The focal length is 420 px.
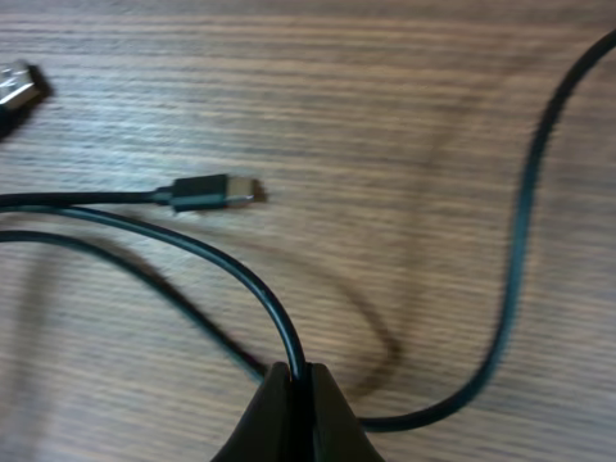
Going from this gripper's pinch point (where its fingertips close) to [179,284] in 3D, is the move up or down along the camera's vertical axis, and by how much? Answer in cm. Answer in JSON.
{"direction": "up", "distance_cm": 1.9}

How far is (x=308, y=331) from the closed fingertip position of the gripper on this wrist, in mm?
24

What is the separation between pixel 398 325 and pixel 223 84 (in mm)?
85

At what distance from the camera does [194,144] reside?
0.124m

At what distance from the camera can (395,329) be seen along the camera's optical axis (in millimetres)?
114

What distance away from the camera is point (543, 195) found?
0.352 ft

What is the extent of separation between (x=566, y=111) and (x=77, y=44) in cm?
14.4

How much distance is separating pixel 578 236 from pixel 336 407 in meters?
0.078

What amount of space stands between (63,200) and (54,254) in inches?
0.71

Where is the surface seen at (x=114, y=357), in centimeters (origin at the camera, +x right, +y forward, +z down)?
(-6.1, 12.9, 4.0)

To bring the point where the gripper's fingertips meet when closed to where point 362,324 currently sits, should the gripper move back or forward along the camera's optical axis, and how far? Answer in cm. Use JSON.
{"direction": "forward", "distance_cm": 2.1}

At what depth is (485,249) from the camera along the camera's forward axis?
0.360 feet

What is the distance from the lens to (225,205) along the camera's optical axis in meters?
0.119

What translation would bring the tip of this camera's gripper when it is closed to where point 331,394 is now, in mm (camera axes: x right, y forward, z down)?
(6, -19, -5)

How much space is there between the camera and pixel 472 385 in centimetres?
11.1

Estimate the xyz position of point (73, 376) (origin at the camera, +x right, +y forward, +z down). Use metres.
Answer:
(-0.075, 0.132, 0.047)

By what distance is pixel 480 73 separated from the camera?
0.109 meters

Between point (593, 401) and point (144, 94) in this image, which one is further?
point (144, 94)

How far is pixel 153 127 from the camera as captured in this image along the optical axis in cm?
12.6

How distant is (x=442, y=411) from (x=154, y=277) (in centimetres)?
9.1

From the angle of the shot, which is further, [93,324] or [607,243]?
[93,324]

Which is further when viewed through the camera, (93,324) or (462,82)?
(93,324)

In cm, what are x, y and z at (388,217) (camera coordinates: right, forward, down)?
(2.2, 11.4, -0.4)

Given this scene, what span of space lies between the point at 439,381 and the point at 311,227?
0.054 metres

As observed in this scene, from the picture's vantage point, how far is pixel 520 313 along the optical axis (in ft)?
0.356
